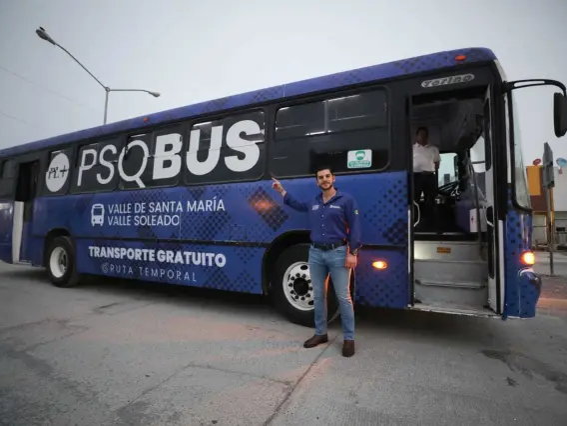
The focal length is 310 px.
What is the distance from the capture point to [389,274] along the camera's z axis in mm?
3457

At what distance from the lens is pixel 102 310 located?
189 inches

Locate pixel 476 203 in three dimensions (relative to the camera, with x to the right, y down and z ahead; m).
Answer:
(2.42, -0.12, 3.87)

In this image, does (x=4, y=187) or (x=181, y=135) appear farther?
(x=4, y=187)

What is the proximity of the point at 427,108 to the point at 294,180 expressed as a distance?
268cm

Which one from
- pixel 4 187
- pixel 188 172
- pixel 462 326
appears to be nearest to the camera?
pixel 462 326

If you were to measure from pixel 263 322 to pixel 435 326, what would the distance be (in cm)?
227

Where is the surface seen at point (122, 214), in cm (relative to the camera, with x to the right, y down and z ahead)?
(-288, 3, 556)

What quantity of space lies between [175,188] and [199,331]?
2.29 meters

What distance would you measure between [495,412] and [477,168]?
364cm

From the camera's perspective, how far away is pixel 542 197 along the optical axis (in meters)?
23.4

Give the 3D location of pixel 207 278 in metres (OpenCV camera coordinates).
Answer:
(-1.13, 0.97, 4.60)

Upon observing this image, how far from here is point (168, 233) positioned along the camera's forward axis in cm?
500

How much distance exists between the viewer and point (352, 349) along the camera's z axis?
10.2 ft

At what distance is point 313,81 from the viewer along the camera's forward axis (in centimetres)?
406

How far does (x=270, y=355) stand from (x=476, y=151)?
4.37 metres

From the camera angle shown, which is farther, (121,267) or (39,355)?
(121,267)

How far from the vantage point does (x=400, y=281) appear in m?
3.41

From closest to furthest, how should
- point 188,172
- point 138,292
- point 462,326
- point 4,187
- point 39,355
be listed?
point 39,355 < point 462,326 < point 188,172 < point 138,292 < point 4,187

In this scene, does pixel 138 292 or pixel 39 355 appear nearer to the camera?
pixel 39 355

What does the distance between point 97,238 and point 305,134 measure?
4529 millimetres

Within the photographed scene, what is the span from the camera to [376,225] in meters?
3.54

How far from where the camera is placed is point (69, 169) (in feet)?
21.2
